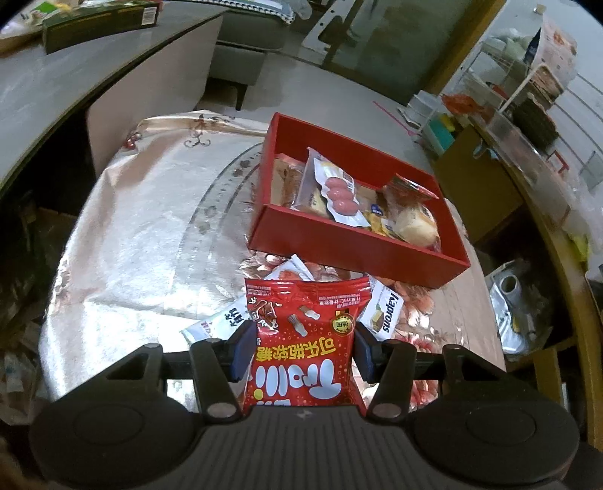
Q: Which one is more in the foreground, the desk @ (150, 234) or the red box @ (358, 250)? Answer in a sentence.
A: It looks like the desk is nearer.
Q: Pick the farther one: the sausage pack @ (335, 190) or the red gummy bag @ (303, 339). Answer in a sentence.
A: It would be the sausage pack.
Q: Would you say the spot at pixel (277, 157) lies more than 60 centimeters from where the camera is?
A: no
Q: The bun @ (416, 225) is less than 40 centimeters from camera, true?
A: yes
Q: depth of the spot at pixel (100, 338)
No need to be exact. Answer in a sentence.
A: The depth is 19 centimeters.
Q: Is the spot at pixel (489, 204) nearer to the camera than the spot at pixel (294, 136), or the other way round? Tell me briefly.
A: The spot at pixel (294, 136), it seems.
